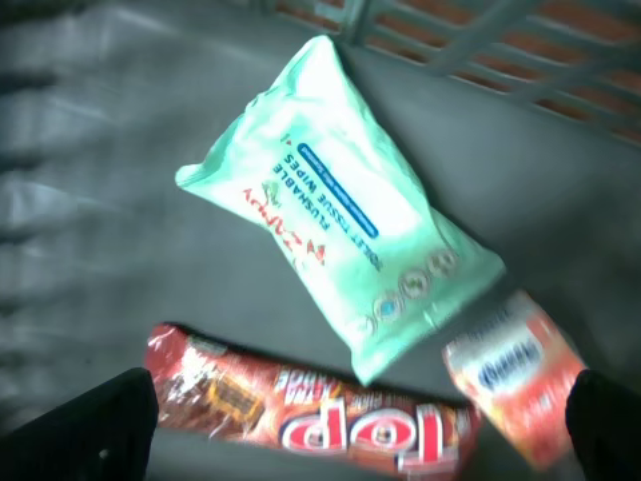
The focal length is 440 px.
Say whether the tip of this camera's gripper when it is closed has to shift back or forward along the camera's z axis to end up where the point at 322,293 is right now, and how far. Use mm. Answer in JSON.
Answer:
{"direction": "forward", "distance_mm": 95}

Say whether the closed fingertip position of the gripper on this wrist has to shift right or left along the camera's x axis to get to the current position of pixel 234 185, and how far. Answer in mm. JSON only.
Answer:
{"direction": "left", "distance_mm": 42}

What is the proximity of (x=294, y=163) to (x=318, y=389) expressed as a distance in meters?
0.111

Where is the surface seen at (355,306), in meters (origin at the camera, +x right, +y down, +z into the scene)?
(0.016, 0.029, 0.192)

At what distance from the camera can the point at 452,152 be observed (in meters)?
0.199

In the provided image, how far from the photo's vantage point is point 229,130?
0.181 meters

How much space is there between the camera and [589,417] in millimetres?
84

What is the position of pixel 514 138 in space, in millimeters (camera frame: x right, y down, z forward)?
(91, -48, 195)

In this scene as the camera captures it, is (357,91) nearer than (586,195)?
Yes

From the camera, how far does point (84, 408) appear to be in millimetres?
79

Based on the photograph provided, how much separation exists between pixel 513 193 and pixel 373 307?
88 mm

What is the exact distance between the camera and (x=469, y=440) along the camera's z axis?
0.733 feet

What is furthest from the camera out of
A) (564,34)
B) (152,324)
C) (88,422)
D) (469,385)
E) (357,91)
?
(152,324)

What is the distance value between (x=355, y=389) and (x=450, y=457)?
63mm

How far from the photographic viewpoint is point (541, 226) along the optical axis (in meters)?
0.207

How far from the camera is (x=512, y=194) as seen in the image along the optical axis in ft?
0.666

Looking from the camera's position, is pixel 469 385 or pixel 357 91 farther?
pixel 469 385

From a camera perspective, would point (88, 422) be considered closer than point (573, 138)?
Yes

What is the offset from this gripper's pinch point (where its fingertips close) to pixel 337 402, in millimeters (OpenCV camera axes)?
(1, 46, 119)

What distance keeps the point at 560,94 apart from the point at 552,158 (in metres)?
0.055

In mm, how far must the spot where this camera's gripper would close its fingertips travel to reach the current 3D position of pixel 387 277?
99

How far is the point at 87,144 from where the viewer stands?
0.669 ft

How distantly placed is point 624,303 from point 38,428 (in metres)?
0.253

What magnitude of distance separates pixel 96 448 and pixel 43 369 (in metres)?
0.177

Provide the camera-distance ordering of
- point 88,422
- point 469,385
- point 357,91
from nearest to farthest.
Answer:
point 88,422, point 357,91, point 469,385

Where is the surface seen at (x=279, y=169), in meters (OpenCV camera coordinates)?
(-0.016, -0.029, 0.177)

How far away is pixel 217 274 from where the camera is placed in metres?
0.217
